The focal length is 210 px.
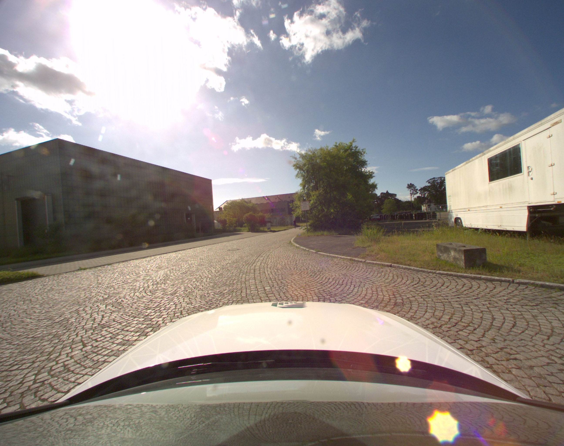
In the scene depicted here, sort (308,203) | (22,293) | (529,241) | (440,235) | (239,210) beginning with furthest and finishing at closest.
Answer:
(239,210)
(308,203)
(440,235)
(529,241)
(22,293)

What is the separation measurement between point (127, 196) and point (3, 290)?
22.7 m

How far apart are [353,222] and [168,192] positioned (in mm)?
27254

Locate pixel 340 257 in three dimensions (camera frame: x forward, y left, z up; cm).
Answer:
(782, -203, -132)

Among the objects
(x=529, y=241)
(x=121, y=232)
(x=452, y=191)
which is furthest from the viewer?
(x=121, y=232)

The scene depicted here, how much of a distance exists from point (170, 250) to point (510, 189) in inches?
680

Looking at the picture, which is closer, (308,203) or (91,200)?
(308,203)

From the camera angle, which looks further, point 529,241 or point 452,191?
point 452,191

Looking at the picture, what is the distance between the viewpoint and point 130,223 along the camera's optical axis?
2115 centimetres

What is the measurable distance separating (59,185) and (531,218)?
32632 mm

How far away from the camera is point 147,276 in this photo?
6.89 meters

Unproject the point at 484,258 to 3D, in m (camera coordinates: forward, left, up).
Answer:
(5.02, -4.73, -0.87)

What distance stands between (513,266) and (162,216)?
1348 inches

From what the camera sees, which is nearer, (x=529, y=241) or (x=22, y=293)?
(x=22, y=293)

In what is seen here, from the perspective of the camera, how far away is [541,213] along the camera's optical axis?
7045mm

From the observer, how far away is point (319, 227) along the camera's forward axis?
802 inches

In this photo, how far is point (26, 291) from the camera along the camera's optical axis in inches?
235

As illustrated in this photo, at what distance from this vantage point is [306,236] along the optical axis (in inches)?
701

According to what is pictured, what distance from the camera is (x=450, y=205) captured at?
12724 millimetres

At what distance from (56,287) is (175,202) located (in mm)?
28704

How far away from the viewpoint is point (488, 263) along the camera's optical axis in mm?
4897

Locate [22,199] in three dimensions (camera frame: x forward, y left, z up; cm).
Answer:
(2121, 2653, 221)

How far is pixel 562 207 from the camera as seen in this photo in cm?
626
